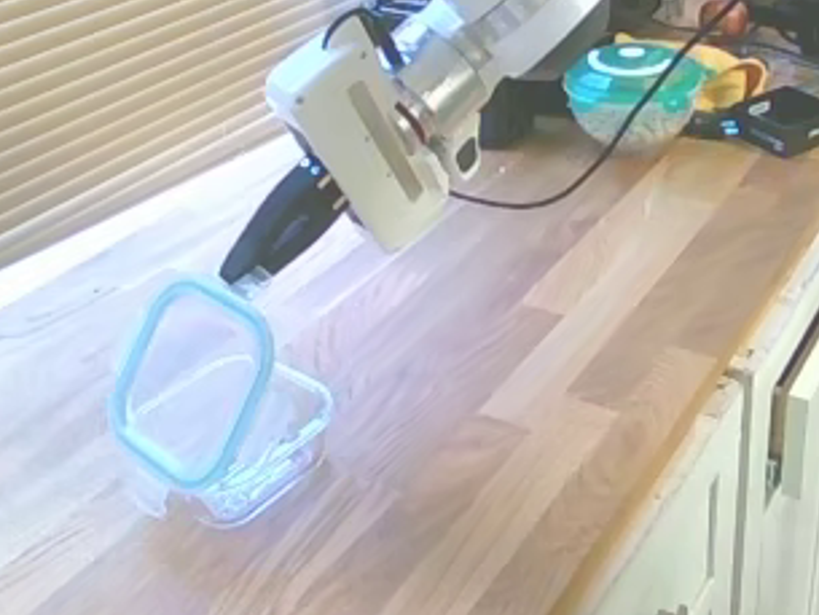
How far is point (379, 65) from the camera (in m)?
0.736
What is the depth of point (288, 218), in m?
0.743
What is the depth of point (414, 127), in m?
0.771
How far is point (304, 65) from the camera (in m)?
0.704
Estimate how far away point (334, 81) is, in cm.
71.0
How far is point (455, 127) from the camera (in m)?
0.788
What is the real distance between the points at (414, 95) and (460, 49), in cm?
4.9
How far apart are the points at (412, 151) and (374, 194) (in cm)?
4.3
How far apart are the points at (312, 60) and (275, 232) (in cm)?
12.5
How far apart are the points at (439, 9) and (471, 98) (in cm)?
7.1
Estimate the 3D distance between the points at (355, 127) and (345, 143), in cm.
1.4
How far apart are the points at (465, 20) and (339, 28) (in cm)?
8.5
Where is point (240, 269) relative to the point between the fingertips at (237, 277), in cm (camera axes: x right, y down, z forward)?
0.4, -0.6, -1.0
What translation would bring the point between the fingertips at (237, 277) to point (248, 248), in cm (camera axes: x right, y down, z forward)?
0.9, -2.1, -0.4
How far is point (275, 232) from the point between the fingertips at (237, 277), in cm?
4.3
